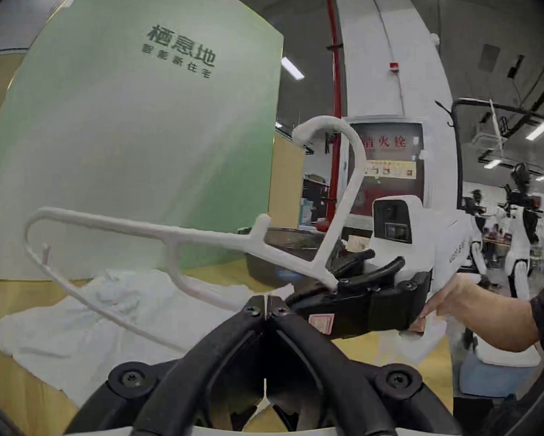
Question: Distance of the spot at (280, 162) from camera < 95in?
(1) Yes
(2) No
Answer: (1)

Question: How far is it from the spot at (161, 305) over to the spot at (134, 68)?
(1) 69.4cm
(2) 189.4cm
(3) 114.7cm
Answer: (1)

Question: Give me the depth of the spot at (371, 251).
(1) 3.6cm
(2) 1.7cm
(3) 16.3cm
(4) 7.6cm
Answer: (3)

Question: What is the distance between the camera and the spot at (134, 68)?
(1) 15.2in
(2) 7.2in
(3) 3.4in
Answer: (1)

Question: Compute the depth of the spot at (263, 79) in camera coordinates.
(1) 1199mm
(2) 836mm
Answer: (2)

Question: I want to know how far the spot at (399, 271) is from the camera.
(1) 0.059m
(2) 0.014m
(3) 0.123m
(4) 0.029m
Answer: (3)

